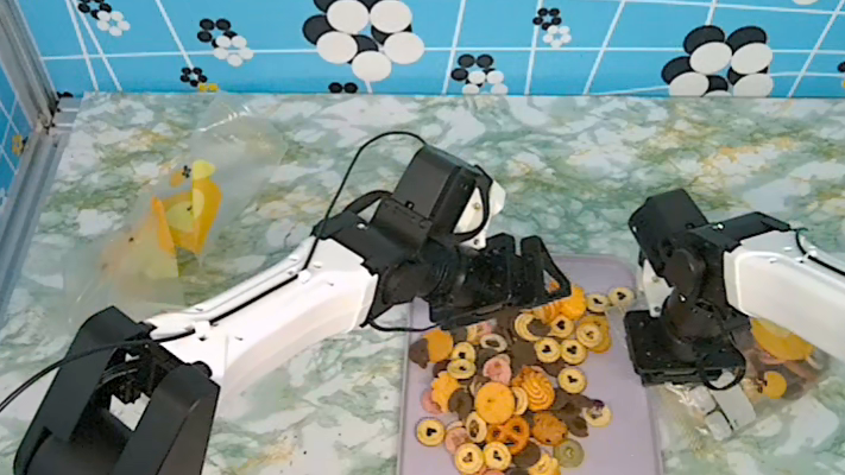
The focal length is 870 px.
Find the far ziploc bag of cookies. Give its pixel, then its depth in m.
(208, 206), 1.026 m
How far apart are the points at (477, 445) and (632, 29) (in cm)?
60.0
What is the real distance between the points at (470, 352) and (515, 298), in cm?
20.0
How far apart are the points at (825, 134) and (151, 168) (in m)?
0.913
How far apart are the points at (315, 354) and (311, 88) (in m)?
0.403
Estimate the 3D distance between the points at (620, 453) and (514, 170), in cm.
39.9
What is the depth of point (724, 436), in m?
0.916
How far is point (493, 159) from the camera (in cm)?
117.2
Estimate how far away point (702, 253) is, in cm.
71.0
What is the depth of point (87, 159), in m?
1.172
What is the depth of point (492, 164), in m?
1.166
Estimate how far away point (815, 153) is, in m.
1.176
